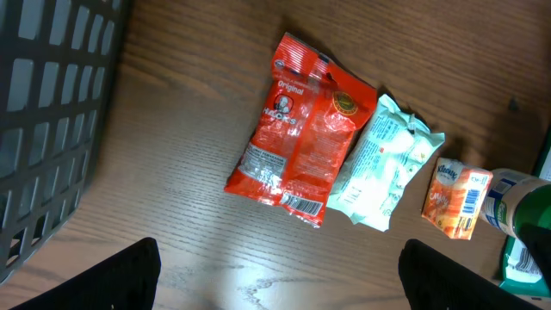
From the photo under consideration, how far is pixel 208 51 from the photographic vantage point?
0.27 m

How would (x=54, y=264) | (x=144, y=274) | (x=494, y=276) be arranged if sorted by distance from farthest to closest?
(x=494, y=276), (x=54, y=264), (x=144, y=274)

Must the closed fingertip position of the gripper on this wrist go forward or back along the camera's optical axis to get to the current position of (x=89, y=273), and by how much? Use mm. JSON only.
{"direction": "back", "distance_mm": 28}

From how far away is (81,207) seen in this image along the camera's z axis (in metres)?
0.30

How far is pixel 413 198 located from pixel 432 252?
274mm

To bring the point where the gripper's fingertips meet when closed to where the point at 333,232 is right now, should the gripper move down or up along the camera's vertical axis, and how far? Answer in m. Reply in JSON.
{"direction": "down", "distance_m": 0.058}

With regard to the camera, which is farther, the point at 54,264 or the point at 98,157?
the point at 54,264

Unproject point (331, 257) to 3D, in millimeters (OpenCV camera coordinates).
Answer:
(66, 124, 337)

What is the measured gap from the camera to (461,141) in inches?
12.41

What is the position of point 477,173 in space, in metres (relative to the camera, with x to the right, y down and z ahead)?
(0.194, 0.018, 0.268)

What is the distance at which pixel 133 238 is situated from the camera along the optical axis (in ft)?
1.02

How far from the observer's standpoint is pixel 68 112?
0.19 m

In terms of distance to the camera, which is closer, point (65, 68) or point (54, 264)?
point (65, 68)

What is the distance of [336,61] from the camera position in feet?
0.94

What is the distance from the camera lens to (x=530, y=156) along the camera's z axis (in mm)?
325

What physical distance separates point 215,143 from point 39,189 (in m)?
0.15

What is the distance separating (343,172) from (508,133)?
0.663ft

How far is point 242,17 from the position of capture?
0.27 metres

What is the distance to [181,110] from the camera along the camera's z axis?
0.935ft

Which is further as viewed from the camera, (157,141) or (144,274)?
(157,141)

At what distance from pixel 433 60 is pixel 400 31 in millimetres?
48

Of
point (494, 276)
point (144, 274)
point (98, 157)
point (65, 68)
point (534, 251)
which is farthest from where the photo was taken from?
point (494, 276)

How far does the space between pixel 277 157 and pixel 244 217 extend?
0.09m

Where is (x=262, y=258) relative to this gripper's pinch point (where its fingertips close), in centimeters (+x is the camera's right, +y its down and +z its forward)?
(-1.7, 8.8, 23.5)

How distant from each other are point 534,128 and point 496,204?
0.11 meters

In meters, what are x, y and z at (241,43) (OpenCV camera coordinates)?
(-0.035, -0.110, 0.275)

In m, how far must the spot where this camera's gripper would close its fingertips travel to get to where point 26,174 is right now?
0.16
